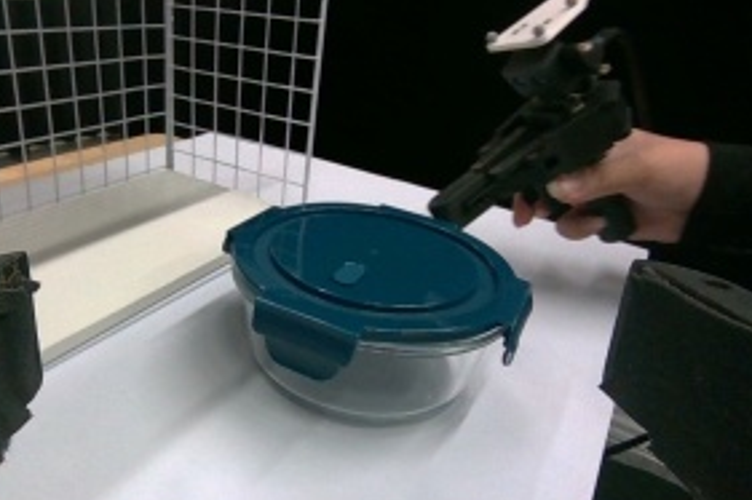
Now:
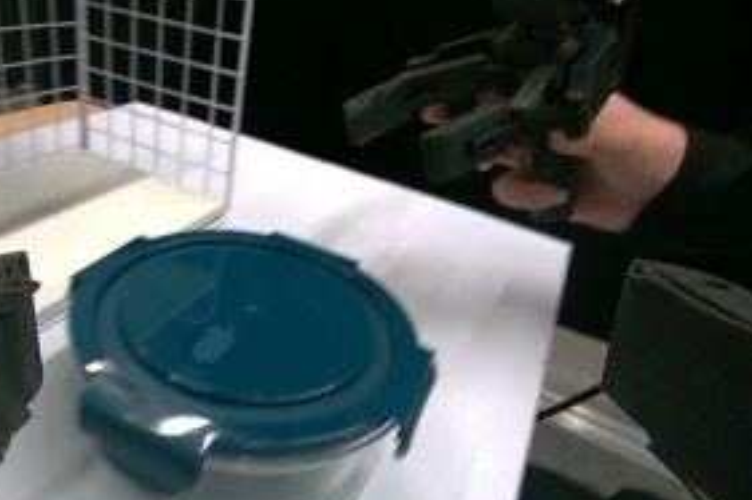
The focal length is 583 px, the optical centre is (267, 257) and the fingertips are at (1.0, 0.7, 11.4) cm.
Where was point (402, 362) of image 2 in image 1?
[503, 288]
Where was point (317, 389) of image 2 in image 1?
[435, 301]
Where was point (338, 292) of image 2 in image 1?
[445, 243]
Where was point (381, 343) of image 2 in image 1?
[484, 277]
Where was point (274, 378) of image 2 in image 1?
[400, 294]
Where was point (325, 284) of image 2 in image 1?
[433, 238]
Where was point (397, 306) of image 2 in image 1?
[496, 252]
